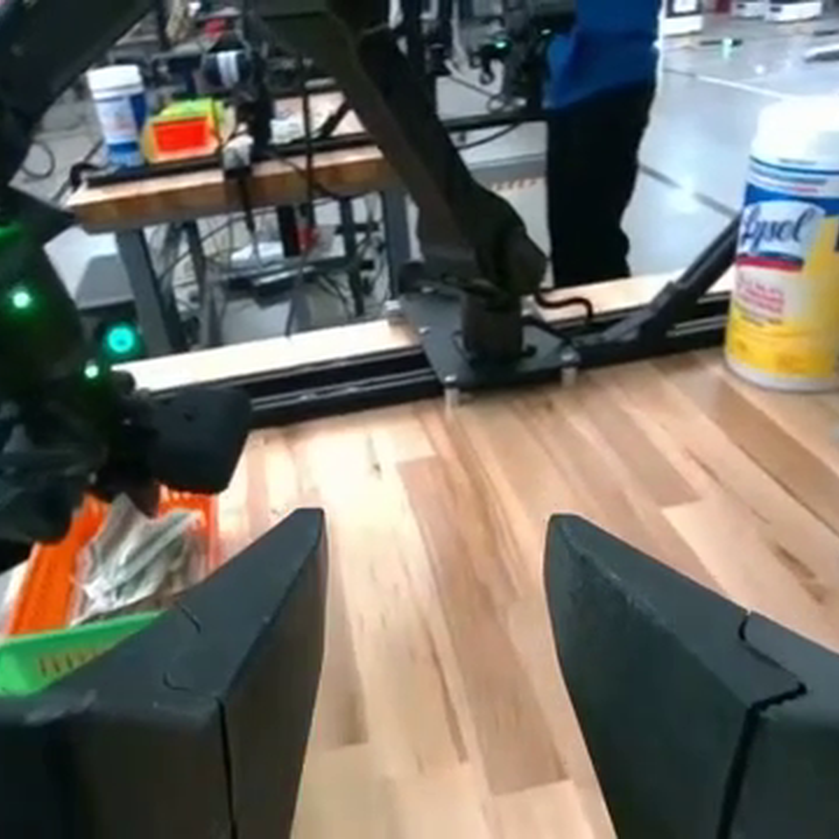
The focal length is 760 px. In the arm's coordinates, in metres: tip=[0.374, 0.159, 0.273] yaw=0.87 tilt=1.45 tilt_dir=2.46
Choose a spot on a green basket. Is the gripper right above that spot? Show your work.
Green basket: at (33, 660)
Where the gripper would land: below the picture
Offset right in the picture ≈ -0.230 m
Offset up in the picture ≈ 0.205 m
Picture right, in the arm's axes = (cos(yaw), sin(yaw)) = (cos(0.87), sin(0.87)) = (0.645, 0.764)
Picture up, in the arm's axes = (-sin(yaw), cos(yaw)) = (-0.764, 0.645)
Move = offset right * picture right + offset up * picture up = -0.230 * (0.645, 0.764) + 0.205 * (-0.764, 0.645) = (-0.305, -0.043) m
Goal = tip + move = (0.374, 0.159) + (-0.305, -0.043) = (0.069, 0.116) m
Distance to move = sqrt((-0.305)^2 + (-0.043)^2) = 0.308 m
Lined up (within 0.02 m)? 0.308 >= 0.02, so no
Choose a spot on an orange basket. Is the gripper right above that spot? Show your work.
Orange basket: at (47, 590)
Where the gripper would land: below the picture
Offset right in the picture ≈ -0.246 m
Offset up in the picture ≈ 0.266 m
Picture right, in the arm's axes = (cos(yaw), sin(yaw)) = (cos(0.87), sin(0.87)) = (0.645, 0.764)
Picture up, in the arm's axes = (-sin(yaw), cos(yaw)) = (-0.764, 0.645)
Move = offset right * picture right + offset up * picture up = -0.246 * (0.645, 0.764) + 0.266 * (-0.764, 0.645) = (-0.362, -0.016) m
Goal = tip + move = (0.374, 0.159) + (-0.362, -0.016) = (0.012, 0.143) m
Distance to move = sqrt((-0.362)^2 + (-0.016)^2) = 0.362 m
Lined up (within 0.02 m)? 0.362 >= 0.02, so no
